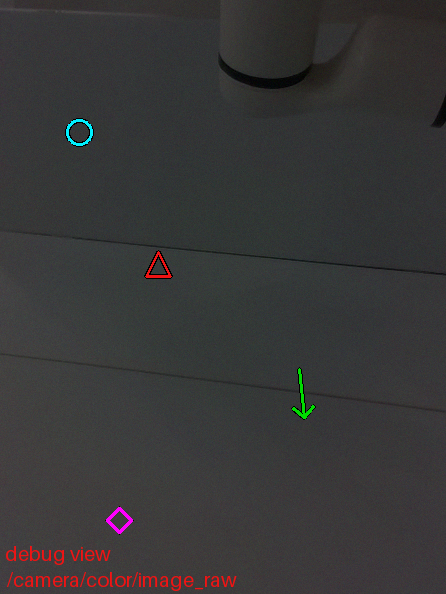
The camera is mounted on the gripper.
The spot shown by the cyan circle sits 104.6 centimeters from the camera.
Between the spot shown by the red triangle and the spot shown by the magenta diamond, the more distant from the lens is the spot shown by the red triangle.
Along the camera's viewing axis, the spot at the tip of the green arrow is 71.0 centimeters out.
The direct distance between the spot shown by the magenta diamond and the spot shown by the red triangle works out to 55.1 centimeters.
